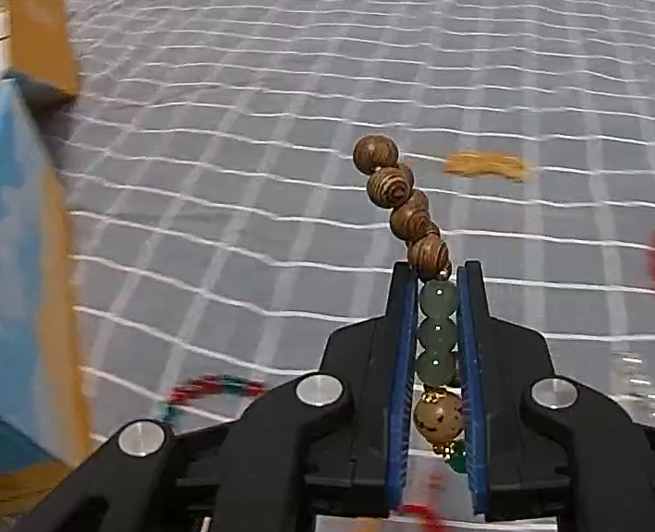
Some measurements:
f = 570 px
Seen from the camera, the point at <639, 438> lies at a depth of 6.4 cm.
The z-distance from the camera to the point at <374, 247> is 35.9 cm.
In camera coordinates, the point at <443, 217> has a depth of 36.7 cm.
